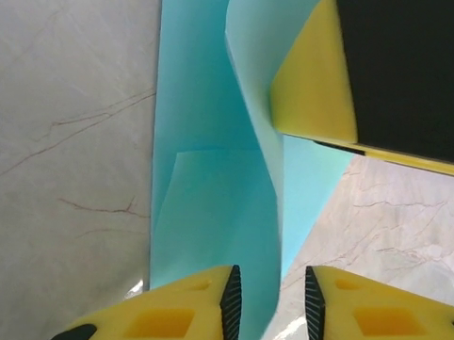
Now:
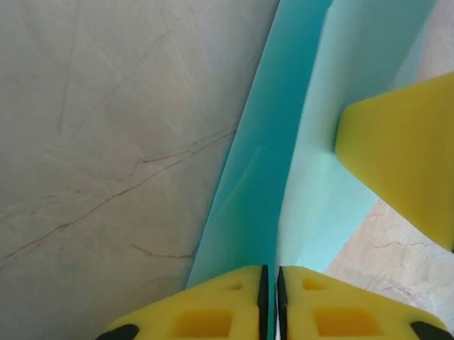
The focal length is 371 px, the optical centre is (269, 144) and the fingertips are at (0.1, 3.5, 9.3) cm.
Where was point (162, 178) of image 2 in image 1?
[81, 138]
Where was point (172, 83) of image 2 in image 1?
[75, 53]
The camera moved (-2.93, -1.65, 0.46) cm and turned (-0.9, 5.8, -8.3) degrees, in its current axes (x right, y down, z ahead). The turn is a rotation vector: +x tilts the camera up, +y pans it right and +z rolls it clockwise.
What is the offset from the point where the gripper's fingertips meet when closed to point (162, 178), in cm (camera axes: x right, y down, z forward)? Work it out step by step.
In image 1: (81, 138)
Lens distortion: small
Without the rotation = (81, 138) rotated by (0.9, -5.8, 8.3) degrees = (34, 100)
Shift in x = 34 - 162 = -128 px
Pixels from centre = 34 - 269 = -235 px
Depth = (focal length · move right - pixels from centre · move ahead) / shift = (371 · (-2.93) - (-235) · 0.46) / (-128) = (-1087.03 - (-108.1)) / (-128) = -978.93 / (-128) = 7.6 cm
Right of the camera = (x - centre x) · depth / focal length = (162 - 269) · 7.6 / 371 = -2.2 cm
Down from the camera = (y - centre y) · depth / focal length = (178 - 144) · 7.6 / 371 = 0.7 cm
Offset = (right, down, depth) - fingertips = (-2.2, 0.7, 7.6) - (0.1, 3.5, 9.3) = (-2.3, -2.8, -1.7) cm
Would closing now pinch that exact spot? no
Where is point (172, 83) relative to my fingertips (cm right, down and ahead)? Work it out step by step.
In image 1: (75, 53)
Lens distortion: small
Without the rotation = (75, 53) rotated by (0.9, -5.8, 8.3) degrees = (40, 10)
Shift in x = 40 - 172 = -132 px
Pixels from centre = 40 - 269 = -229 px
Depth = (focal length · move right - pixels from centre · move ahead) / shift = (371 · (-2.93) - (-229) · 0.46) / (-132) = (-1087.03 - (-105.34)) / (-132) = -981.69 / (-132) = 7.4 cm
Right of the camera = (x - centre x) · depth / focal length = (172 - 269) · 7.4 / 371 = -1.9 cm
Down from the camera = (y - centre y) · depth / focal length = (83 - 144) · 7.4 / 371 = -1.2 cm
Offset = (right, down, depth) - fingertips = (-1.9, -1.2, 7.4) - (0.1, 3.5, 9.3) = (-2.0, -4.7, -1.9) cm
Would closing now pinch that exact spot? no
